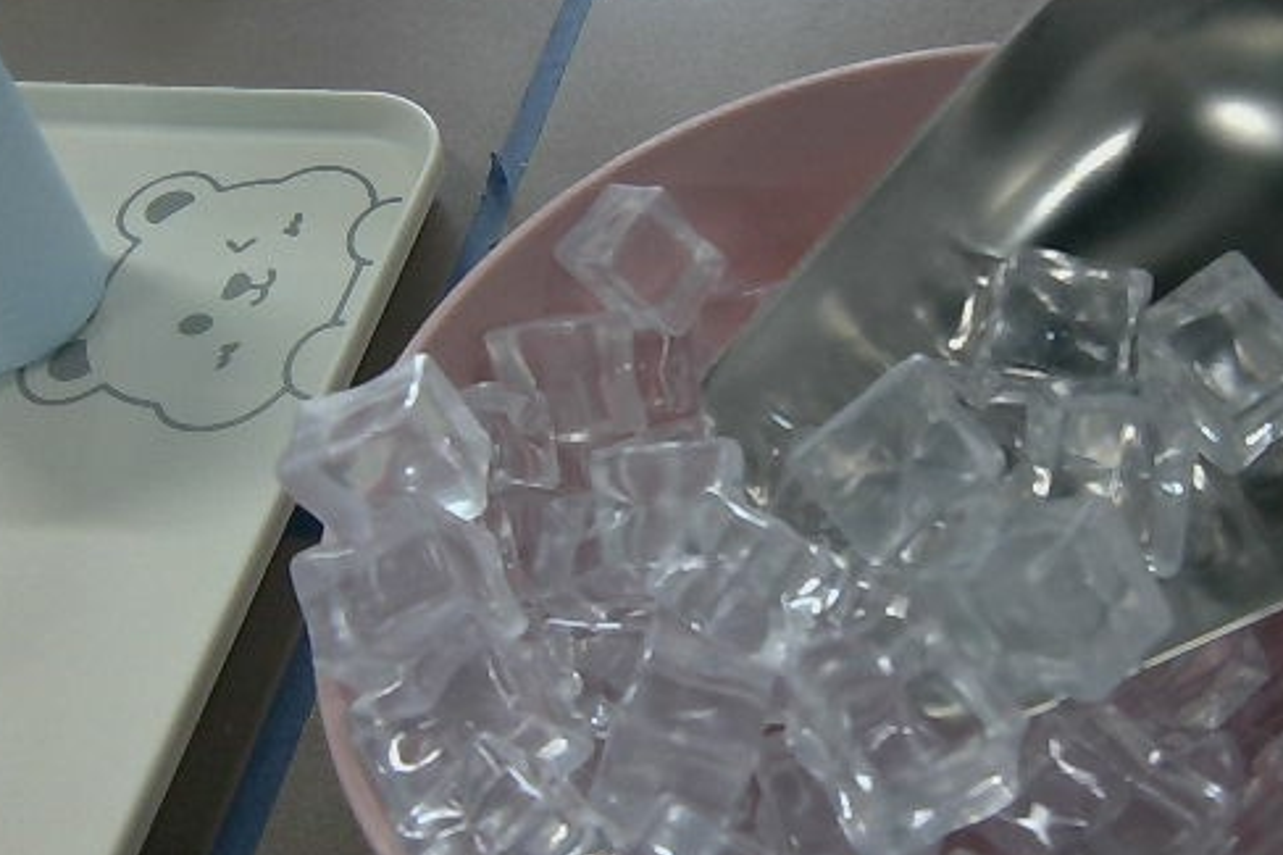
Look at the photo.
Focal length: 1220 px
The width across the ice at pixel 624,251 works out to 2.8 cm.
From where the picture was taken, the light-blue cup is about 33.0 cm away.
